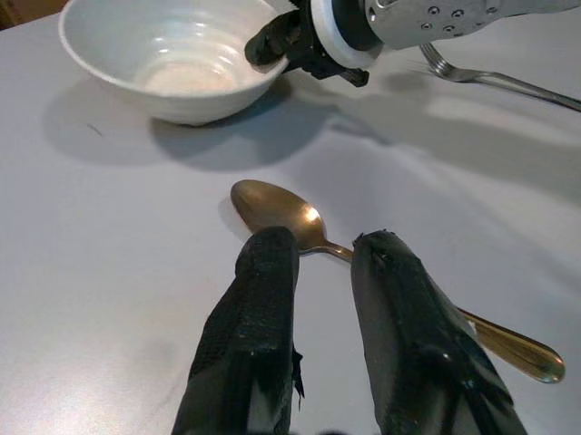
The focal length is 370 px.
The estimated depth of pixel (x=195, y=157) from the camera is 27.7 cm.
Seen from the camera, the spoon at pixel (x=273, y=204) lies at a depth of 23.0 cm.
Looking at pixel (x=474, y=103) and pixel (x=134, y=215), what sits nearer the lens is pixel (x=134, y=215).
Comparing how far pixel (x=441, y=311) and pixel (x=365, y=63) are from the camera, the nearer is pixel (x=441, y=311).
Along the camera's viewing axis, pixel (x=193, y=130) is 29.8 cm out.
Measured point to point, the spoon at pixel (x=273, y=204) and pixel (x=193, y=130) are 11.4 cm apart.
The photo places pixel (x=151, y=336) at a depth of 18.8 cm.
